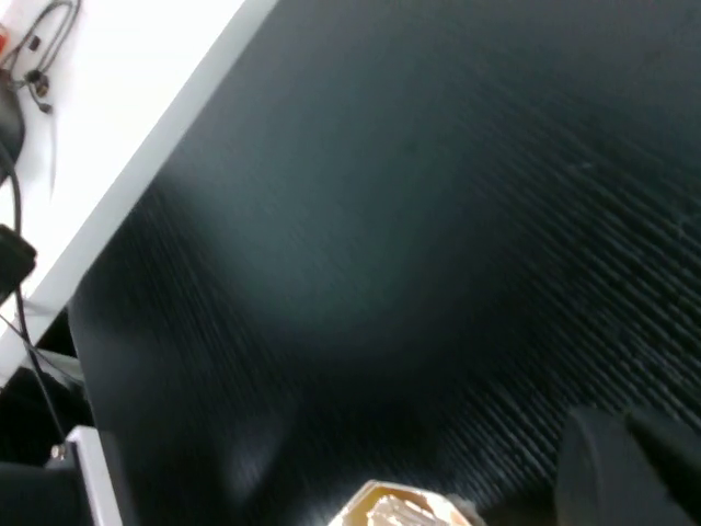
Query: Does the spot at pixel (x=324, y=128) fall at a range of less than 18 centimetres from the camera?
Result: nope
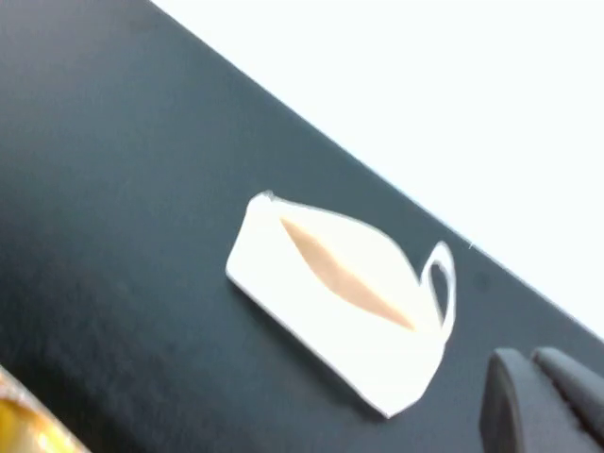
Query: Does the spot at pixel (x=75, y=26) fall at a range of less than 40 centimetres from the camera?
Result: nope
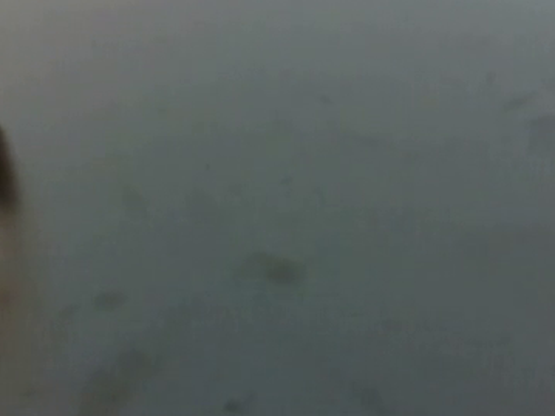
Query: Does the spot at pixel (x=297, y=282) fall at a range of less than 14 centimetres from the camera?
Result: nope
